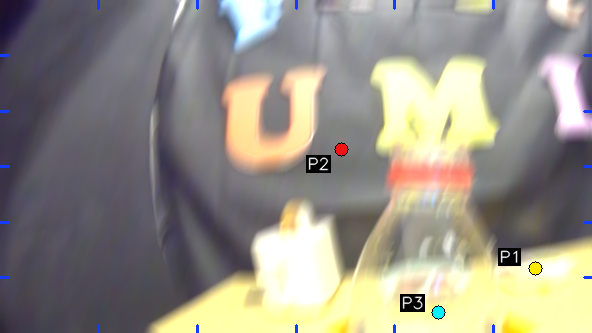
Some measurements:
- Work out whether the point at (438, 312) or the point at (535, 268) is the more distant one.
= point at (535, 268)
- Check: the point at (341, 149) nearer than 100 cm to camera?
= yes
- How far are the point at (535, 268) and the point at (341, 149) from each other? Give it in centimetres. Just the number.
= 58.2
